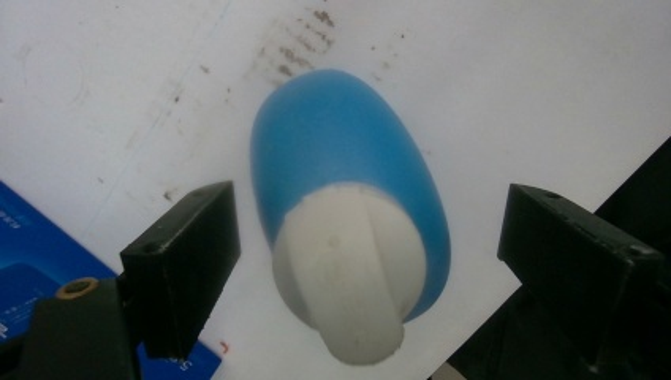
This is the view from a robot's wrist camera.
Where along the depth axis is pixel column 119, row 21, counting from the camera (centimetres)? Approximately 25.2cm.
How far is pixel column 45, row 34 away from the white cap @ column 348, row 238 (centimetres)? Roughly 32.3cm.
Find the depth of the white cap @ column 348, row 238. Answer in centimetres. Close to 6.4cm.
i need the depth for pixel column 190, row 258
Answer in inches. It's roughly 3.1in from the lens.
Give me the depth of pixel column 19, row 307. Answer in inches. Close to 8.5in.
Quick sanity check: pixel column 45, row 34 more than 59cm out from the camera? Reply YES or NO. NO
